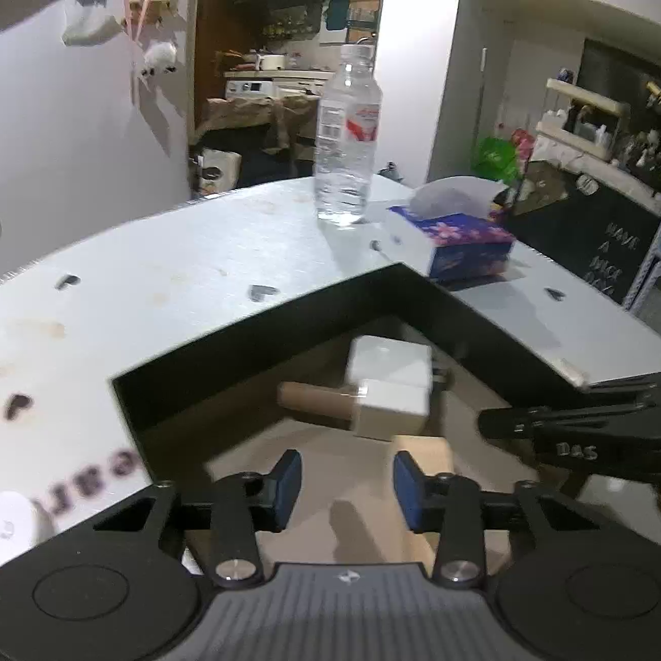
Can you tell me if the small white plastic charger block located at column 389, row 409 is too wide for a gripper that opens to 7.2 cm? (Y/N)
N
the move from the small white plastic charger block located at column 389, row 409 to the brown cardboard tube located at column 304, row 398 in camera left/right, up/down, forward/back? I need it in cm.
left by 4.7; up by 0.5; forward by 1.1
